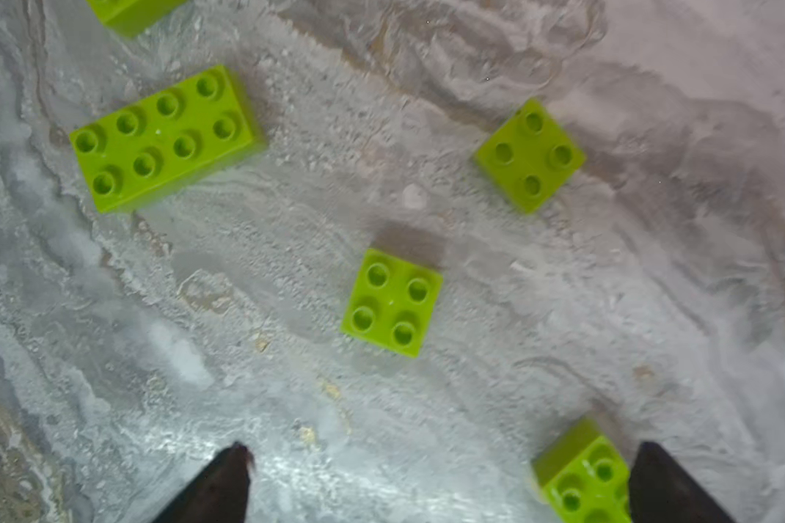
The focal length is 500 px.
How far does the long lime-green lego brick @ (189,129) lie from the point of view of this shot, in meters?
Roughly 0.191 m from the viewpoint.
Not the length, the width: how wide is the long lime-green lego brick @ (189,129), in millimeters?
35 mm wide.
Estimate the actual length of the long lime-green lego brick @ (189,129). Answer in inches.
I'd put the long lime-green lego brick @ (189,129) at 2.6 in.
